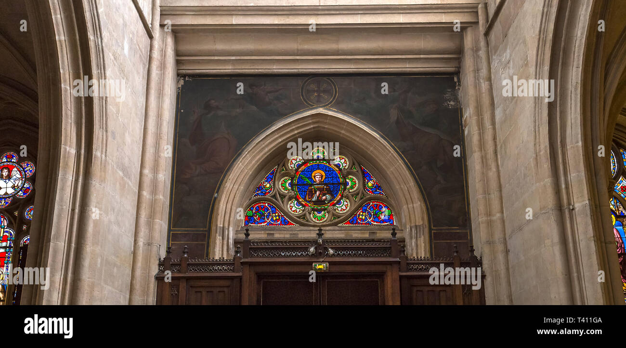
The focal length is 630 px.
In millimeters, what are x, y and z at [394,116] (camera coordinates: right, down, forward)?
(1546, -1087, 11984)

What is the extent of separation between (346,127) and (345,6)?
2.25m

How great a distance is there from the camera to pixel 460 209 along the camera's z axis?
11219 millimetres

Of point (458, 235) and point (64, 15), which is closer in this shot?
point (64, 15)

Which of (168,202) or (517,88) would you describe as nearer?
(517,88)

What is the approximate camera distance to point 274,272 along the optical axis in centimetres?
981

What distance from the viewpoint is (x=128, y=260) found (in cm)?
952

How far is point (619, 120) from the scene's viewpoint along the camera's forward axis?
1382cm

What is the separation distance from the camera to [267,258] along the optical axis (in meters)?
9.83

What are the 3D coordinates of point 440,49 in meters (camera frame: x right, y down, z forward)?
(2.41, -2.35, 11.92)

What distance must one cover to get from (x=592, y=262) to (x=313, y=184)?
6059mm

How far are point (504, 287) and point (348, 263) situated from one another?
240cm

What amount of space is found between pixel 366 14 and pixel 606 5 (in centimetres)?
479

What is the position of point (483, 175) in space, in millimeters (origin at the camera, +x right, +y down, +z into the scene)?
(2834, 20, 10469)

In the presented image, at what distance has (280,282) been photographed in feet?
32.6

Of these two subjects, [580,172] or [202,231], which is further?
[202,231]

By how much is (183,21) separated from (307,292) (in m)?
5.38

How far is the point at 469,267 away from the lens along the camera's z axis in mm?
10070

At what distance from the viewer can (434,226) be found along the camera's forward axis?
36.6 feet

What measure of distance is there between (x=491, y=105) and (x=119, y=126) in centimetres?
603

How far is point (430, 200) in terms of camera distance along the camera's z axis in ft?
37.2

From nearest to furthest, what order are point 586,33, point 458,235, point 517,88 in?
1. point 586,33
2. point 517,88
3. point 458,235

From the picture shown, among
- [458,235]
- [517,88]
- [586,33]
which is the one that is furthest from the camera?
[458,235]
